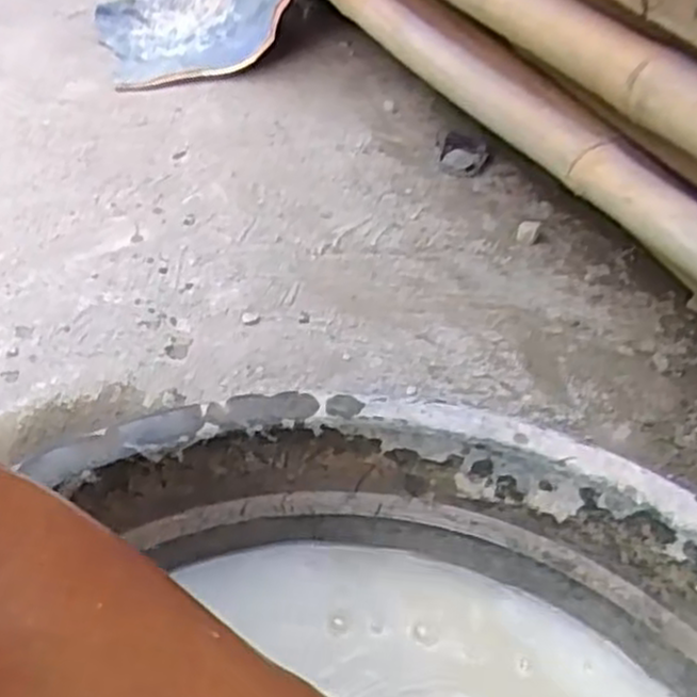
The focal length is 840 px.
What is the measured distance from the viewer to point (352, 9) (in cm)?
106.5

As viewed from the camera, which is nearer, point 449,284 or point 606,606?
point 606,606

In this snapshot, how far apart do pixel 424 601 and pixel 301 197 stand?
60.9cm

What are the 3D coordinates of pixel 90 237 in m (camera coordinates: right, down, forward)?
(-0.292, -0.125, 0.934)

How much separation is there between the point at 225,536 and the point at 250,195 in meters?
0.592

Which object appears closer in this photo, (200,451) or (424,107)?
(200,451)

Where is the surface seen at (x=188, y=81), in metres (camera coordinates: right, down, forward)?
(-0.226, -0.374, 1.178)

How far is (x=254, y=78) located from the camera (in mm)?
1207

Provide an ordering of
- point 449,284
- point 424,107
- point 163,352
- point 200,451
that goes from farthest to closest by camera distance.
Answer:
point 424,107, point 449,284, point 163,352, point 200,451

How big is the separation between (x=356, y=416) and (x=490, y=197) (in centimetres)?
63.5

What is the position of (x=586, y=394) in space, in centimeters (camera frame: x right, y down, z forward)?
(21.7, 4.3, 77.5)

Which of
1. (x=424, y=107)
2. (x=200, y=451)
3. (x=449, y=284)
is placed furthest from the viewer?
(x=424, y=107)

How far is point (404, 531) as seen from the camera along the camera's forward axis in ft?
1.568

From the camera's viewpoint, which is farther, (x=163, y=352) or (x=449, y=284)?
(x=449, y=284)

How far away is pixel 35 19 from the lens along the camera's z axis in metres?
1.361

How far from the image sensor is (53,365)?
791mm

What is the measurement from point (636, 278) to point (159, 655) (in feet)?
2.527

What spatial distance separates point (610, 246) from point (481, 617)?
59.7cm

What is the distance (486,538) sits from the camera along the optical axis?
1.540 feet

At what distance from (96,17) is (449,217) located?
2.419 feet

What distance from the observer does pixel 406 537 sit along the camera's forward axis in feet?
1.578

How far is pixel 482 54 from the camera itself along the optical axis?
2.977 feet

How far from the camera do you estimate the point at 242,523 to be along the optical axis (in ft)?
1.546
